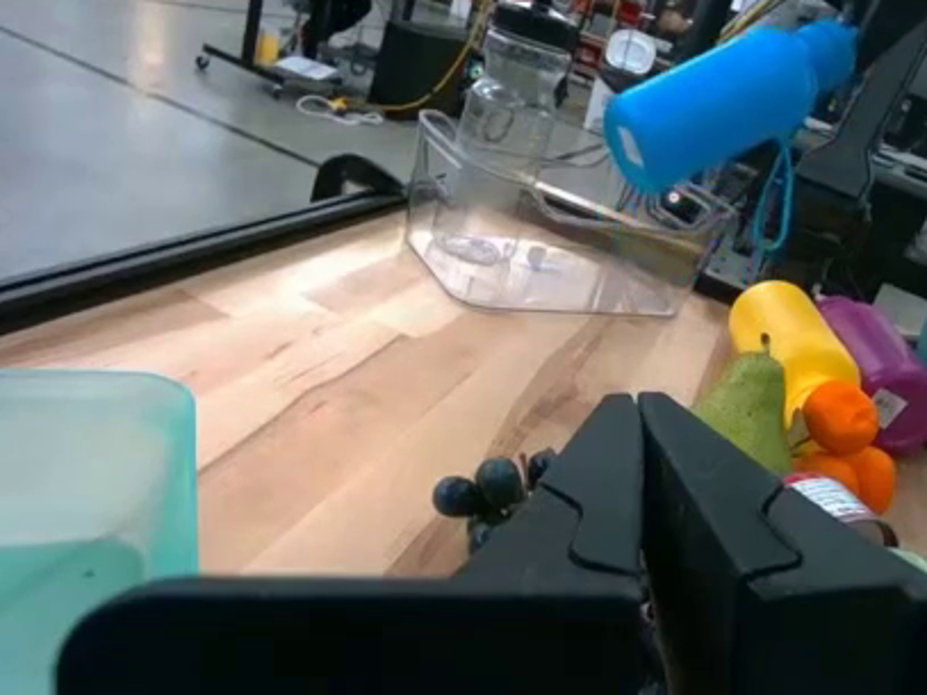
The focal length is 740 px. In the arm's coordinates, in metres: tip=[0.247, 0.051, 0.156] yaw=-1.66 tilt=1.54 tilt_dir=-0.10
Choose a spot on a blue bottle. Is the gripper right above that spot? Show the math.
Blue bottle: at (734, 99)
Spot straight below the gripper: below the image
Gap right in the image ≈ 0.090 m
Gap up in the image ≈ 0.400 m
Image right, in the arm's axes = (cos(yaw), sin(yaw)) = (cos(-1.66), sin(-1.66)) = (-0.089, -0.996)
Image up, in the arm's axes = (-sin(yaw), cos(yaw)) = (0.996, -0.089)
Move = gap right · image right + gap up · image up = 0.090 · (-0.089, -0.996) + 0.400 · (0.996, -0.089) = (0.390, -0.125) m
Goal = tip + move = (0.247, 0.051) + (0.390, -0.125) = (0.637, -0.074) m
Distance to move = √(0.390² + (-0.125)²) = 0.410 m
Lined up (within 0.02 m)? 0.410 ≥ 0.02, so no
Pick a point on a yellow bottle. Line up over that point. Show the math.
Yellow bottle: at (775, 315)
Spot straight below the gripper: below the image
Gap right in the image ≈ 0.175 m
Gap up in the image ≈ 0.399 m
Image right, in the arm's axes = (cos(yaw), sin(yaw)) = (cos(-1.66), sin(-1.66)) = (-0.089, -0.996)
Image up, in the arm's axes = (-sin(yaw), cos(yaw)) = (0.996, -0.089)
Move = gap right · image right + gap up · image up = 0.175 · (-0.089, -0.996) + 0.399 · (0.996, -0.089) = (0.382, -0.210) m
Goal = tip + move = (0.247, 0.051) + (0.382, -0.210) = (0.629, -0.159) m
Distance to move = √(0.382² + (-0.210)²) = 0.436 m
Lined up already (within 0.02 m)? 0.436 ≥ 0.02, so no
